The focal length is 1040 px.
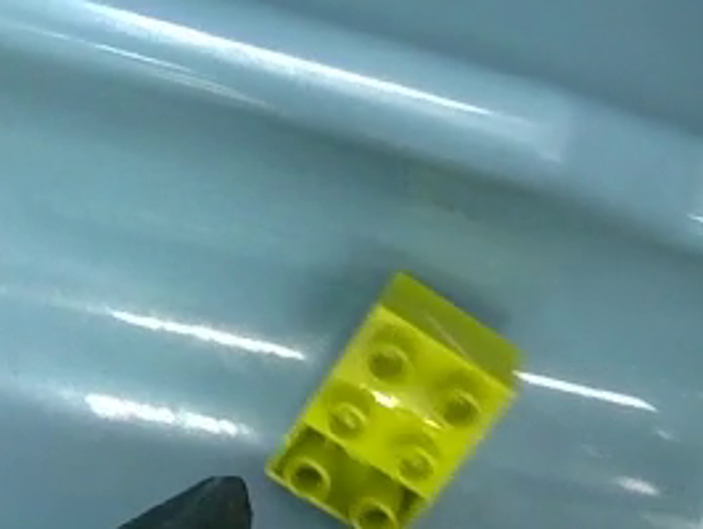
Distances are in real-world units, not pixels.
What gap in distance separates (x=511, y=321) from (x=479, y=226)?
22 mm

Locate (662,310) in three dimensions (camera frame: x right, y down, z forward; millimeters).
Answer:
(67, 10, 216)

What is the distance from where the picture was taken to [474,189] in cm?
21.3

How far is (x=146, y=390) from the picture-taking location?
0.742 ft

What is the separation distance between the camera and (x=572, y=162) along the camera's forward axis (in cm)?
16.2

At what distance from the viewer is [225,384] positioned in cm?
22.5

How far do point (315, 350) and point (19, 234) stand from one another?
64mm

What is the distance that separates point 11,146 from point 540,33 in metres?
0.109

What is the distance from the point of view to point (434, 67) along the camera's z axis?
160mm

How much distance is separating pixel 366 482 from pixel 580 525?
5.0 centimetres

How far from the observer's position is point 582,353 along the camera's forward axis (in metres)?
0.220

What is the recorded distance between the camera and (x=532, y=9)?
0.219m

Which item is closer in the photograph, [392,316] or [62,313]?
[392,316]

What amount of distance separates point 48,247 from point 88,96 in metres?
0.033

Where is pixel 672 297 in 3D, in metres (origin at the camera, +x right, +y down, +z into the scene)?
(0.069, 0.007, 0.215)

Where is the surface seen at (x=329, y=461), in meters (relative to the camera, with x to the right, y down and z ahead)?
(-0.004, 0.041, 0.216)

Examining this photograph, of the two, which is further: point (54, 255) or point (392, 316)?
point (54, 255)

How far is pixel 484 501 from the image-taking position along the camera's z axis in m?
0.225

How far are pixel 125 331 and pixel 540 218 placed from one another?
0.295 ft

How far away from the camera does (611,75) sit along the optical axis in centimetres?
22.0
